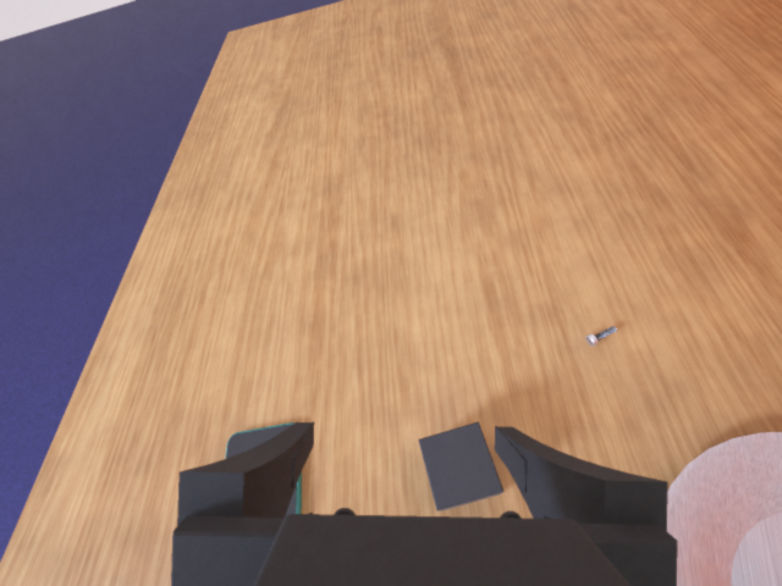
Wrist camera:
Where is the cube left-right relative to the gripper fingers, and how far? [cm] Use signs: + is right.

4.6

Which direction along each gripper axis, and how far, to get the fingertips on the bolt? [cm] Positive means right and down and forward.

(18.7, -2.2, 17.4)

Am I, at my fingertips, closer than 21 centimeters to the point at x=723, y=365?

no

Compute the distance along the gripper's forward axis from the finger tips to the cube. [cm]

10.8

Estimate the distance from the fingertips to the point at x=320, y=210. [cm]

41.1

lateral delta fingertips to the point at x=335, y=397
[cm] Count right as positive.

-5.9

